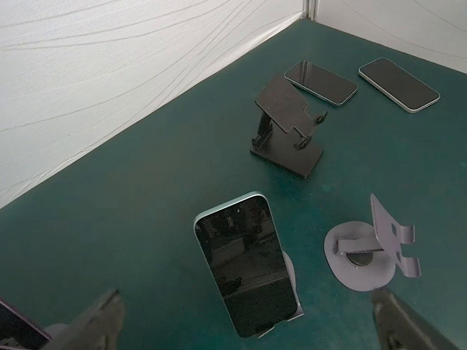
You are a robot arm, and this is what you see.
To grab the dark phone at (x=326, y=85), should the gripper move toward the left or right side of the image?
right
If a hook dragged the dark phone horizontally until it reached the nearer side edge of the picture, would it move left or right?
right
